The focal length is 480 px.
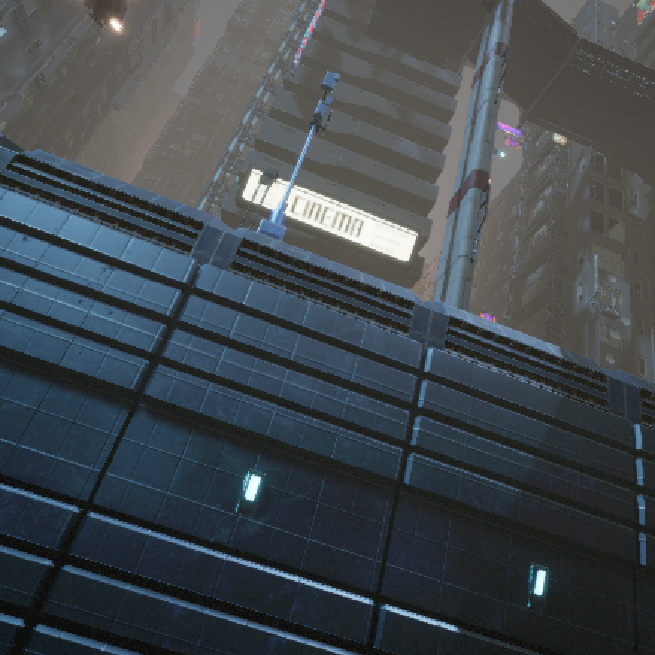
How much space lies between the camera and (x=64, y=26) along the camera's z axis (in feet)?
108

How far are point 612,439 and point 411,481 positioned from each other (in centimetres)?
580

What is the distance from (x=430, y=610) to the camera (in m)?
9.87

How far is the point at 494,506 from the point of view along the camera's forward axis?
1079 cm

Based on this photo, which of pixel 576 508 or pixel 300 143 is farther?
pixel 300 143

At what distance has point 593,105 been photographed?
32698 mm

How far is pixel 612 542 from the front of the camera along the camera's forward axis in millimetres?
11179

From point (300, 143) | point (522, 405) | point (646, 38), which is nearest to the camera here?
point (522, 405)

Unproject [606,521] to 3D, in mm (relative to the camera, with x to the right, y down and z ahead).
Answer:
(6580, 4606, 11389)

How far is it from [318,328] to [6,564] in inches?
301

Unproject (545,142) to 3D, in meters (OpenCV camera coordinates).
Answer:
(19.77, -16.80, 45.00)

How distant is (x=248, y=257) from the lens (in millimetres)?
12796

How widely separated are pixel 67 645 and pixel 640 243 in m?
41.0

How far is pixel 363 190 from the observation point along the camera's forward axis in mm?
31634

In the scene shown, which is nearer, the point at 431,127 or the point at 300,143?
the point at 300,143

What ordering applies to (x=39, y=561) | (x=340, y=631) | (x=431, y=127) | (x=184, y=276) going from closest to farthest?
1. (x=39, y=561)
2. (x=340, y=631)
3. (x=184, y=276)
4. (x=431, y=127)

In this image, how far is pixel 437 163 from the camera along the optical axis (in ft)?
107

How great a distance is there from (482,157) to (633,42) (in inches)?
1635

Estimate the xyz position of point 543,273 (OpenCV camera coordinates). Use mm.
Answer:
(16079, -3949, 36460)

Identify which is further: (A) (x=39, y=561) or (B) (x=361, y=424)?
(B) (x=361, y=424)

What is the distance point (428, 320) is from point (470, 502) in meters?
4.78

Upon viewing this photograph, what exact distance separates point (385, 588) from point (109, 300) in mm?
8567

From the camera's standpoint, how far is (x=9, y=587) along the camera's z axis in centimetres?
783
